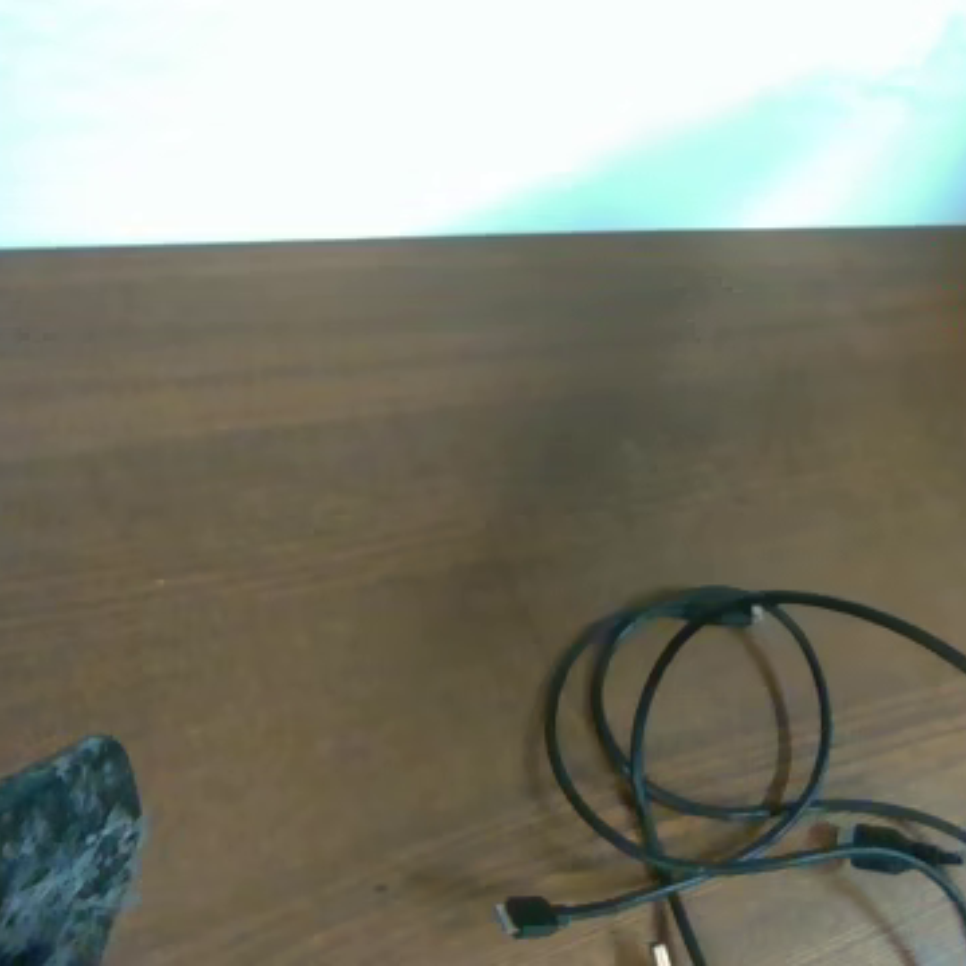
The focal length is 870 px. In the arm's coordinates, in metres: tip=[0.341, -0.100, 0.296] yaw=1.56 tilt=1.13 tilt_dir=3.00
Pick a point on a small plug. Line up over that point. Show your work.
Small plug: pixel (873, 835)
Where the gripper would land: below the image
Offset right in the image ≈ 0.247 m
Offset up in the image ≈ 0.097 m
Image right, in the arm's axes = (cos(yaw), sin(yaw)) = (cos(1.56), sin(1.56)) = (0.011, 1.000)
Image up, in the arm's axes = (-sin(yaw), cos(yaw)) = (-1.000, 0.011)
Move = offset right × image right + offset up × image up = 0.247 × (0.011, 1.000) + 0.097 × (-1.000, 0.011) = (-0.094, 0.248) m
Goal = tip + move = (0.341, -0.100) + (-0.094, 0.248) = (0.247, 0.148) m
Distance to move = √((-0.094)² + 0.248²) = 0.265 m
Lined up already (within 0.02 m)? 0.265 ≥ 0.02, so no
